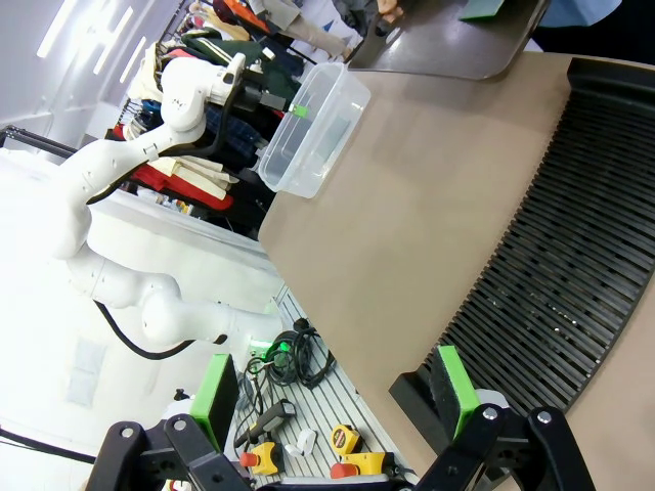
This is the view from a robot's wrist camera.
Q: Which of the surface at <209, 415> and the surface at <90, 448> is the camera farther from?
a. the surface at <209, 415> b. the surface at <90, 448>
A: b. the surface at <90, 448>
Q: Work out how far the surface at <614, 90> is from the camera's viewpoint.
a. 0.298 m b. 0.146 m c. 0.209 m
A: a. 0.298 m
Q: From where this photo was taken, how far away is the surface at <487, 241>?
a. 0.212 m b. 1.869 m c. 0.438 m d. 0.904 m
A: c. 0.438 m
